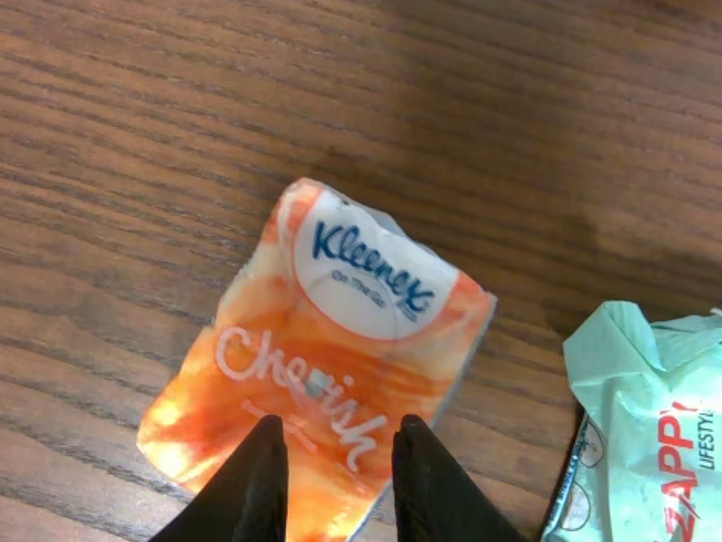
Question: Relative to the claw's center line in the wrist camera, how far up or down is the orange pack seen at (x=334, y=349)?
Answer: 0.6 cm up

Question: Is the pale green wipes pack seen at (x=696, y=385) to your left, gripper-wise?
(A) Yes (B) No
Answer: B

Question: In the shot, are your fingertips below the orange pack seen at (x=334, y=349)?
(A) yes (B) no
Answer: A

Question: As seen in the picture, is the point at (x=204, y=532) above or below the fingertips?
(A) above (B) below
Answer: B

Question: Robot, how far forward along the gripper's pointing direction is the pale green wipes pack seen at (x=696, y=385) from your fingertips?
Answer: 1.3 cm

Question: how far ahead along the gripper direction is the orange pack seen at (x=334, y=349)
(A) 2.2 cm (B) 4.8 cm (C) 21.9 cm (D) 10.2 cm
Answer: A

